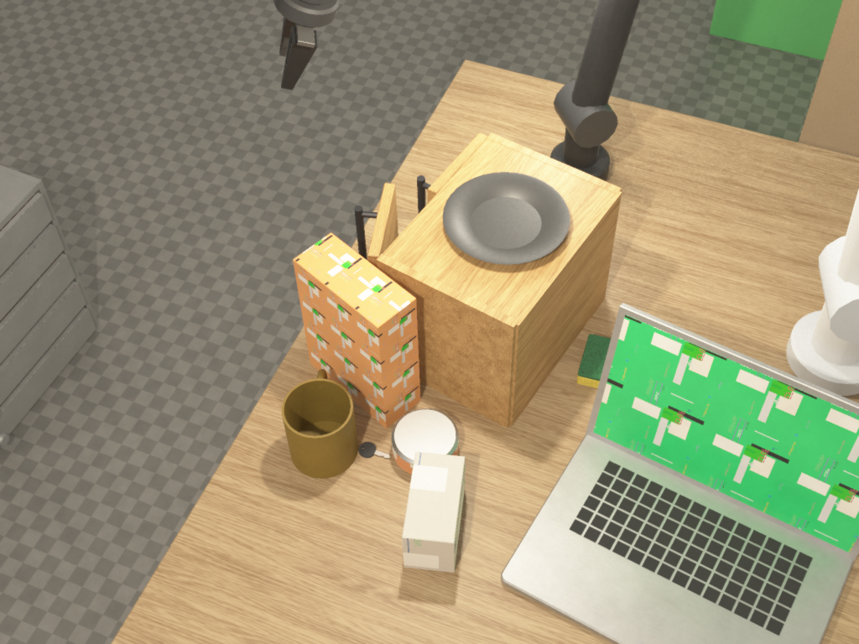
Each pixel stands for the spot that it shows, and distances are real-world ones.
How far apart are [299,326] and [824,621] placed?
5.329 ft

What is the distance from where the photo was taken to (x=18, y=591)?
2299 mm

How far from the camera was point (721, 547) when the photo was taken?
136.1 cm

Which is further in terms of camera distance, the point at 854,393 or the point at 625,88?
the point at 625,88

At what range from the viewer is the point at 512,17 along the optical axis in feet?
11.20

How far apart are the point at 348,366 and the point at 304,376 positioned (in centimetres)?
10.8

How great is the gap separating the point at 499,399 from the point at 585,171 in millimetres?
450

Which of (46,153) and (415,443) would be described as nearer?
(415,443)

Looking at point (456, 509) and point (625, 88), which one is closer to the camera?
point (456, 509)

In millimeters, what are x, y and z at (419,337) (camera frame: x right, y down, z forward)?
(-13, 20, 1456)

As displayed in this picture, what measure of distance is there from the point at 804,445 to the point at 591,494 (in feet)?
0.86

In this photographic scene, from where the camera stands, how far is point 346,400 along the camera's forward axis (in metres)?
1.42

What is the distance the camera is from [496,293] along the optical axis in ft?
4.44

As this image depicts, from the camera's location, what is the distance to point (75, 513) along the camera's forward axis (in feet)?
7.89

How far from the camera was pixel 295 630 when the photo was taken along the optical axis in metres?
1.32

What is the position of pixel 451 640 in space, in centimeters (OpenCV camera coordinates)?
(2.5, 36.2, 131.0)

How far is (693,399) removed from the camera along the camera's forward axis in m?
1.34
